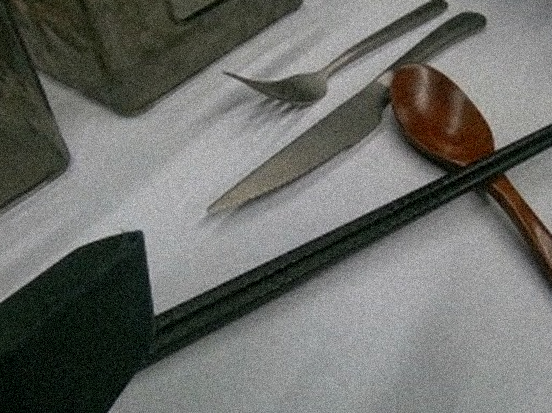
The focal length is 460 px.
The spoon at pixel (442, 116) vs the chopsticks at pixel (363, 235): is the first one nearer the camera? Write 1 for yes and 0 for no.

0

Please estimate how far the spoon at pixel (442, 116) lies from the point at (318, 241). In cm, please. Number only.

9.1

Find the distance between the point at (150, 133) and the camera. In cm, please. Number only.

22.0

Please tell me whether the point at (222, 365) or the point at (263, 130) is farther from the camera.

point at (263, 130)

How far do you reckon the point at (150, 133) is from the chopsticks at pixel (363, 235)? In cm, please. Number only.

11.1

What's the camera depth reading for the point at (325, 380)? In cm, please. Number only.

14.5

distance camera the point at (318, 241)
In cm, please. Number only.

16.9

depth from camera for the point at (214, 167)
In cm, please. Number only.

20.6

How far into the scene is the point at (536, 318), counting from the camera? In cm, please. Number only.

15.7

